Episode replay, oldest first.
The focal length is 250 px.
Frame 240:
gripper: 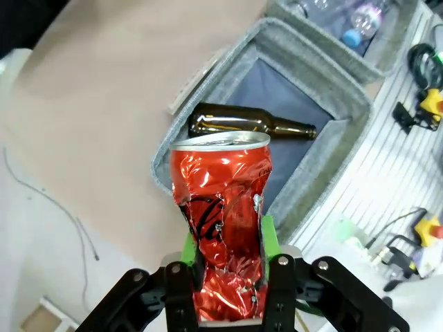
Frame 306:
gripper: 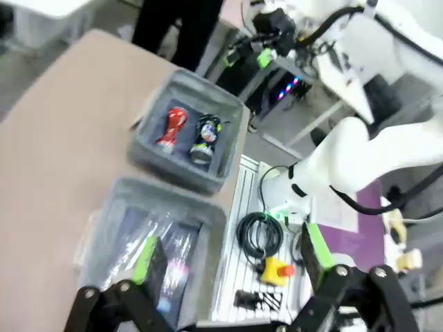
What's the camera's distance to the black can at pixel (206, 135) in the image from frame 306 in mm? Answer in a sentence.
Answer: Relative to the camera, the black can at pixel (206, 135) in the image from frame 306 sits at a depth of 617 mm.
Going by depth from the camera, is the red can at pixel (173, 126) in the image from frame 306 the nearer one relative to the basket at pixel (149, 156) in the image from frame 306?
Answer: No.
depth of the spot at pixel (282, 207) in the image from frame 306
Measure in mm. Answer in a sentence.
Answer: Relative to the camera, the spot at pixel (282, 207) in the image from frame 306 sits at a depth of 794 mm.
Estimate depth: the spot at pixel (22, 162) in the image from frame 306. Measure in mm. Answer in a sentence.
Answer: The camera sees the spot at pixel (22, 162) in the image from frame 306 at a depth of 402 mm.
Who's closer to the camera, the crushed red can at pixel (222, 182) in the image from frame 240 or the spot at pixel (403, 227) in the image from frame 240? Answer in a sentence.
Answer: Between the crushed red can at pixel (222, 182) in the image from frame 240 and the spot at pixel (403, 227) in the image from frame 240, the one closer to the camera is the crushed red can at pixel (222, 182) in the image from frame 240.
